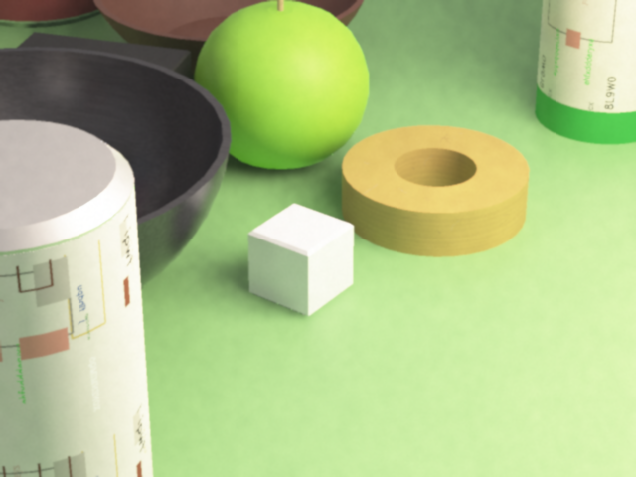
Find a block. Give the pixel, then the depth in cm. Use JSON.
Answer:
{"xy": [300, 258], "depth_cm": 56.2}

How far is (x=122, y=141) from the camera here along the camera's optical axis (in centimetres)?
62.9

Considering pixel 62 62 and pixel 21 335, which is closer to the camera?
pixel 21 335

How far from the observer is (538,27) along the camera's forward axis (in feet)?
2.613

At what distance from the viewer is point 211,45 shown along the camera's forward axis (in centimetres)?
64.5

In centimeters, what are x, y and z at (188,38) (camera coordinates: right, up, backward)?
(-5.6, 8.6, -70.2)

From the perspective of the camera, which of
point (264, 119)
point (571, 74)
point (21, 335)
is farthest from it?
point (571, 74)

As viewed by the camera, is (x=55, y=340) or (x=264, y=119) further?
(x=264, y=119)

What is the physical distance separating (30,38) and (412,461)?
0.881ft

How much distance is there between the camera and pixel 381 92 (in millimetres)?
732

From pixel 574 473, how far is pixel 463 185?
0.152 meters

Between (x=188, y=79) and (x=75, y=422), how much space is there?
22.4cm

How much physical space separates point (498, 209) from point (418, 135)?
6.2 centimetres

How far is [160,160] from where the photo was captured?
2.024ft

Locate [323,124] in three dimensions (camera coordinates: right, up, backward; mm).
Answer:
(2, 44, -637)

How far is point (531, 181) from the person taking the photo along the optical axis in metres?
0.660

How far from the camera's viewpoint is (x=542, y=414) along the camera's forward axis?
0.523m

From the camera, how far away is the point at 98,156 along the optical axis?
1.358 feet
